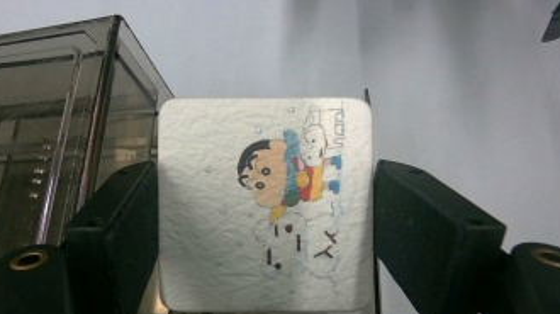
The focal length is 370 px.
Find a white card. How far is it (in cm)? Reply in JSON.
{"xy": [265, 165], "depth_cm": 9.6}
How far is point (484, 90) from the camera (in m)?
0.180
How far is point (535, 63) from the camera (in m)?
0.179
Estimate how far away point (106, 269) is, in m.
0.070
